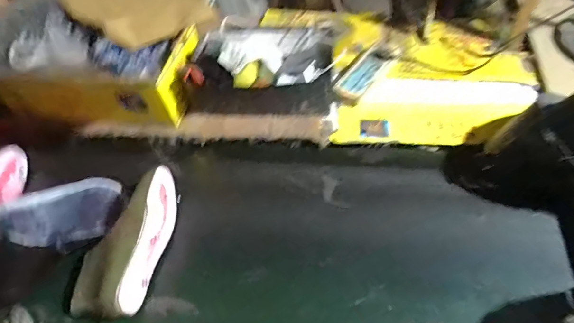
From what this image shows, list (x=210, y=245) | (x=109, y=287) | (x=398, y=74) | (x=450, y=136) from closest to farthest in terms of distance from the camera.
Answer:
(x=109, y=287), (x=210, y=245), (x=450, y=136), (x=398, y=74)

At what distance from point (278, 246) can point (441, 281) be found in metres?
0.280

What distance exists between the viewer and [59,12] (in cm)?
76.1

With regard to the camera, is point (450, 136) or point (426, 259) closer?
point (426, 259)

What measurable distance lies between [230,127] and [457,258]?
52.9cm

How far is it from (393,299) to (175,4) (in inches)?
27.64

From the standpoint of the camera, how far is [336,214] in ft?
2.361

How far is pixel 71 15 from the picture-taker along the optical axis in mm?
740

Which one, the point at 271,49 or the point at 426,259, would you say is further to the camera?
the point at 271,49

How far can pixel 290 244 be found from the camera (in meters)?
0.670

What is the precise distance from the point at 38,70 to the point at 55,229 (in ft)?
1.025

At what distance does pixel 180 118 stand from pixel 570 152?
2.471 ft

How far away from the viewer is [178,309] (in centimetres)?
62.6

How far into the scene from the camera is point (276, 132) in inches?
32.42

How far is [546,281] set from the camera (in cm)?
58.4

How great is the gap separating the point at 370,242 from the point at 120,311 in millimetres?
430

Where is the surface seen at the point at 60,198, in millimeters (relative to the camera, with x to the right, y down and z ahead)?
(-464, 76, 780)

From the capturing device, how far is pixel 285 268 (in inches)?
25.26

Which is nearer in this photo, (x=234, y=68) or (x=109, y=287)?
(x=109, y=287)

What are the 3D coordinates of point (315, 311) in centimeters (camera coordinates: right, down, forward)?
(4.7, 24.3, 60.2)

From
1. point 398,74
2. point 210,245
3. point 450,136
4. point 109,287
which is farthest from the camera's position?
point 398,74

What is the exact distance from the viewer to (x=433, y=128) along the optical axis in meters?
0.794

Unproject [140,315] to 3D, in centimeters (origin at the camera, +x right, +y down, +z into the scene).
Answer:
(-24.1, 25.5, 62.3)
